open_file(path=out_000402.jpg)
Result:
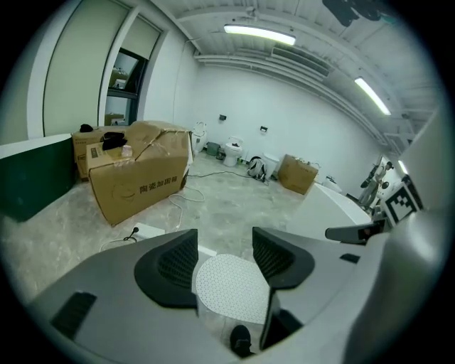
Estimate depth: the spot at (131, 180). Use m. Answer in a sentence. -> The spot at (131, 180) lies at roughly 0.57 meters from the camera.
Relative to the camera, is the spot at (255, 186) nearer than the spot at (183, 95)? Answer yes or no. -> yes
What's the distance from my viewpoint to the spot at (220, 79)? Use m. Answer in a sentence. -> From the viewpoint of this photo, the spot at (220, 79) is 2.31 meters away.
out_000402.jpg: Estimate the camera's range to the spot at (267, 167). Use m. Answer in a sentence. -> Judging by eye, the spot at (267, 167) is 2.14 meters from the camera.
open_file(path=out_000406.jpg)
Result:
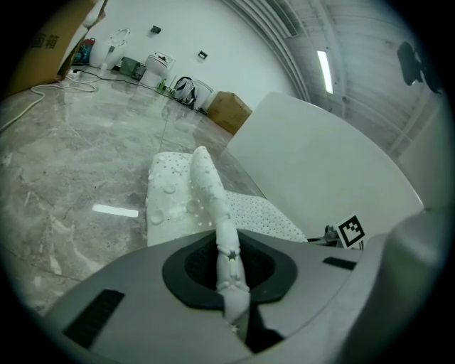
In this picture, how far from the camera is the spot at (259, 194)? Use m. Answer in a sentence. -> In camera coordinates, the spot at (259, 194) has a depth of 0.54 meters.
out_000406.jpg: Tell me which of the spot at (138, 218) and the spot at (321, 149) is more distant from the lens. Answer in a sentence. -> Of the spot at (138, 218) and the spot at (321, 149), the one farther from the camera is the spot at (321, 149).
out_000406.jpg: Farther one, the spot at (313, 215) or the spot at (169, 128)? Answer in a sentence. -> Of the spot at (313, 215) and the spot at (169, 128), the one with the larger depth is the spot at (169, 128).
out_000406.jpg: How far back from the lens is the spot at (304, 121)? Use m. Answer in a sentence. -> The spot at (304, 121) is at a depth of 0.45 meters.
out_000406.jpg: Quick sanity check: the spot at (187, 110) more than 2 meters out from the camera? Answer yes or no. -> no
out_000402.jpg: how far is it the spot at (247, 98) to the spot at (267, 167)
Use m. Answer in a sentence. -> A string stretched from the spot at (247, 98) to the spot at (267, 167) would measure 1.88 meters.
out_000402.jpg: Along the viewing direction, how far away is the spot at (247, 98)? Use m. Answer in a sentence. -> From where the picture was taken, the spot at (247, 98) is about 2.38 meters away.
